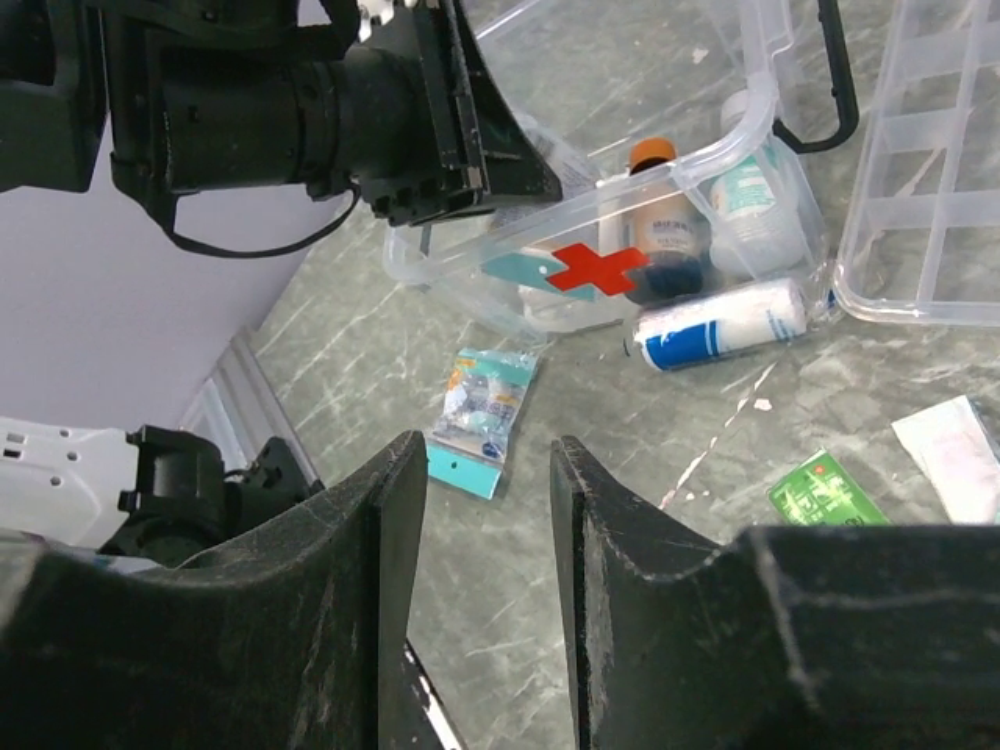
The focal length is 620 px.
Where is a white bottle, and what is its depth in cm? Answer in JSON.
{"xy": [769, 246], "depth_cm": 29.6}
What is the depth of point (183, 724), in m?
0.049
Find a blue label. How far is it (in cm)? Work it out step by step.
Position in the image: (692, 344)
Edge pixels: (648, 355), (716, 338)
Span in the image = sqrt((716 - 648)^2 + (355 - 338)^2) = 70 px
Physical span ≈ 3.7 cm
Depth = focal length * physical span / span in the image = 620 * 3.7 / 70 = 32.8 cm
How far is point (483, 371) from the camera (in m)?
0.427
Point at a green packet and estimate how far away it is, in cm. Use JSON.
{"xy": [817, 496], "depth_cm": 26.3}
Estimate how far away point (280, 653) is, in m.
0.060
